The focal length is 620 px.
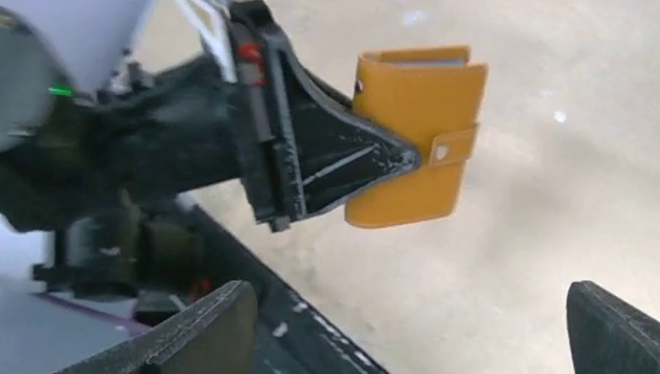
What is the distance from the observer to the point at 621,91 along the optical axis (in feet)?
1.300

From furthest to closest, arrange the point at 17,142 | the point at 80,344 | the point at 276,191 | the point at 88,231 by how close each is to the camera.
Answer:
the point at 80,344 → the point at 88,231 → the point at 276,191 → the point at 17,142

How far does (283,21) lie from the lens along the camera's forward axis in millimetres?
598

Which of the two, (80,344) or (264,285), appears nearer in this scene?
(264,285)

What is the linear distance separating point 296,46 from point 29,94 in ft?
1.251

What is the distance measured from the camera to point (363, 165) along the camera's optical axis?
0.341 m

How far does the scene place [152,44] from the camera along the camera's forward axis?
2.338 ft

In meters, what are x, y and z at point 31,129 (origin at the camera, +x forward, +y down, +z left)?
(0.219, -0.018, 0.097)

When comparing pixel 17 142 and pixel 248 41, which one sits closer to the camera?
pixel 17 142

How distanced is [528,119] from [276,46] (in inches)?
8.93

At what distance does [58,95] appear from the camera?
0.226m

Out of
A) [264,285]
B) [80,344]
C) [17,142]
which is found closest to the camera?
[17,142]

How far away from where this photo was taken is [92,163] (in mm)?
277

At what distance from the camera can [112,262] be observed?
49.4 centimetres

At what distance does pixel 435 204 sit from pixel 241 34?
16.5 centimetres

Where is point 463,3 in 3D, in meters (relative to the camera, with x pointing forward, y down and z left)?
(0.483, -0.144, -0.106)

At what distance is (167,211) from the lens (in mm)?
626

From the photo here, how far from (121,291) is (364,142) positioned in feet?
0.916

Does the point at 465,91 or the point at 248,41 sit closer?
the point at 248,41

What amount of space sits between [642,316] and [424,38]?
0.416m

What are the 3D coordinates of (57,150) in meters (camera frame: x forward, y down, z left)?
(0.243, -0.013, 0.099)

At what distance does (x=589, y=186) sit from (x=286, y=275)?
0.882ft

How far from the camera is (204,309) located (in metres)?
0.124
